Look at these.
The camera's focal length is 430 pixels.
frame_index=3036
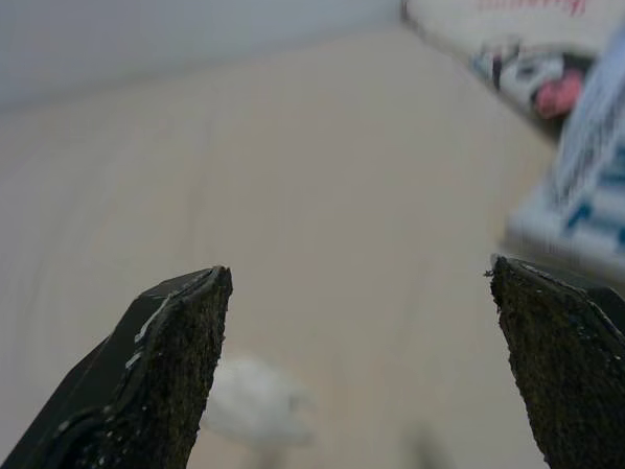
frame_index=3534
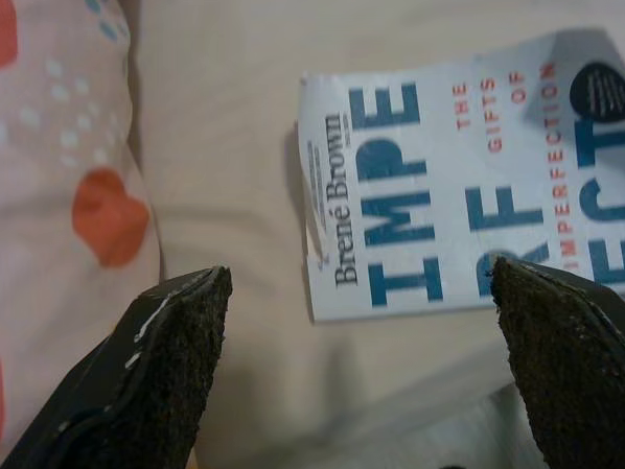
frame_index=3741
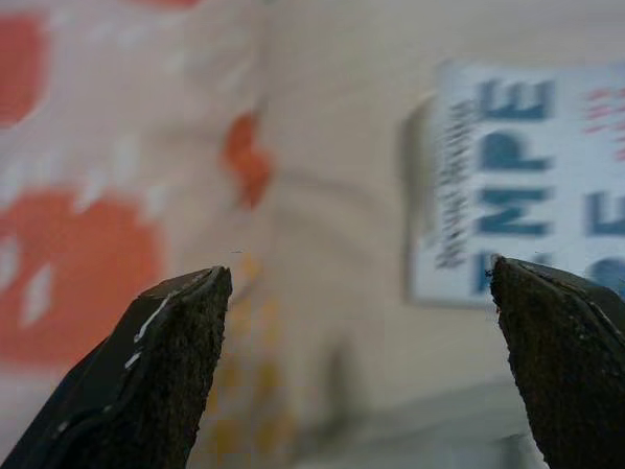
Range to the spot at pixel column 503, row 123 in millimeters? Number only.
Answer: 247
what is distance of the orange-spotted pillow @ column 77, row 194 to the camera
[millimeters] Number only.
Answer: 163
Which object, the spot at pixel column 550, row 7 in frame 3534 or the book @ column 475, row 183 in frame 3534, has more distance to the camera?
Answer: spot at pixel column 550, row 7 in frame 3534
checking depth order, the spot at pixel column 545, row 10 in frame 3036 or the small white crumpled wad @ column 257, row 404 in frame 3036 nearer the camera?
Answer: small white crumpled wad @ column 257, row 404 in frame 3036
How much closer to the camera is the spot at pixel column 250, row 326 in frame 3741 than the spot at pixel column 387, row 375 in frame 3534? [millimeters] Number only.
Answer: 39
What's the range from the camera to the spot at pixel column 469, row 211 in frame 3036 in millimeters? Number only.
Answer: 319
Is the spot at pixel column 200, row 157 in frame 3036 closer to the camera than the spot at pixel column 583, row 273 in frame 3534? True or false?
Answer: False
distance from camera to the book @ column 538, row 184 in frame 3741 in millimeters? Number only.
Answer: 238
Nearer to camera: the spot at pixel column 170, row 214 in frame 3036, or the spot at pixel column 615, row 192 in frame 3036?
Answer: spot at pixel column 615, row 192 in frame 3036
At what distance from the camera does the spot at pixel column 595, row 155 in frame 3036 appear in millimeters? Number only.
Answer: 265
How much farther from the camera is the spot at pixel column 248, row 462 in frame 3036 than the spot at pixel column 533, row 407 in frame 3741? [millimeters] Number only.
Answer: 123
